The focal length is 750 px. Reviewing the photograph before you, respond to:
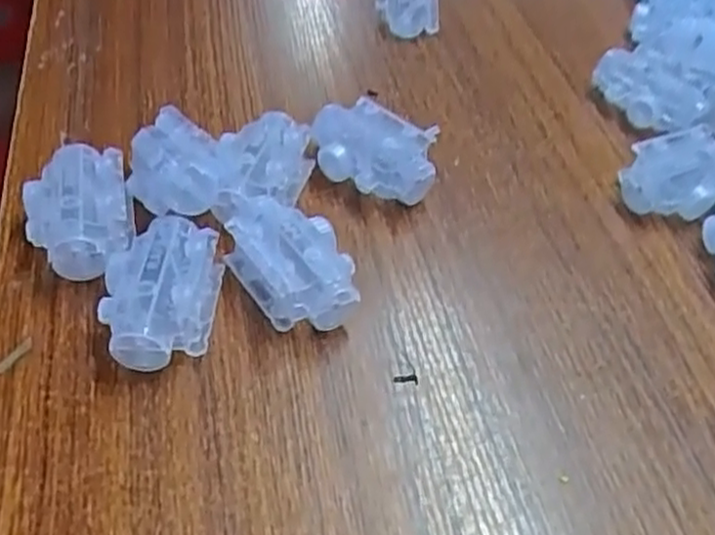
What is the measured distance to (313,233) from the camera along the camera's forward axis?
339mm

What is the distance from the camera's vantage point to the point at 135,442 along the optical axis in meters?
0.288

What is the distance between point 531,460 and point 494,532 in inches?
1.37

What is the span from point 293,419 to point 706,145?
268 millimetres

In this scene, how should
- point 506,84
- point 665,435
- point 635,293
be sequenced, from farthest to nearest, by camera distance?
1. point 506,84
2. point 635,293
3. point 665,435

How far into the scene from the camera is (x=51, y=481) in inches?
10.84

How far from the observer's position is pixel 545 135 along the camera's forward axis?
0.437 meters

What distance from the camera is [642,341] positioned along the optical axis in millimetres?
345

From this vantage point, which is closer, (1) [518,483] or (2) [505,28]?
(1) [518,483]

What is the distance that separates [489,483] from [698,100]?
277 millimetres

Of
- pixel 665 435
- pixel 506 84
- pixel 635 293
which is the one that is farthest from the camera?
pixel 506 84

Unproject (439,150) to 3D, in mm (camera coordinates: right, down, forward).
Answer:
(44, -64, 409)

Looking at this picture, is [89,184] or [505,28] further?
[505,28]

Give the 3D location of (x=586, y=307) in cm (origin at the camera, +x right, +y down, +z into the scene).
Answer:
(10.8, 1.9, 35.5)

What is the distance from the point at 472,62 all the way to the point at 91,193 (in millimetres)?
255

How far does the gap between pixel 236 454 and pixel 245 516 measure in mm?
25

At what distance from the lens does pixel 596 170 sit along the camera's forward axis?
0.422 meters

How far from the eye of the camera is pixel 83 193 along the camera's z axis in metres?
0.338

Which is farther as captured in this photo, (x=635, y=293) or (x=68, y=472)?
(x=635, y=293)

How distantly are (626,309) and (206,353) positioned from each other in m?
0.196

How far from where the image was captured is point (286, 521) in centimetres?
27.3

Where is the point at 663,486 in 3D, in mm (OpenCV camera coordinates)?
(121, 87, 297)

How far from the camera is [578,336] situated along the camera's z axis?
0.341 metres
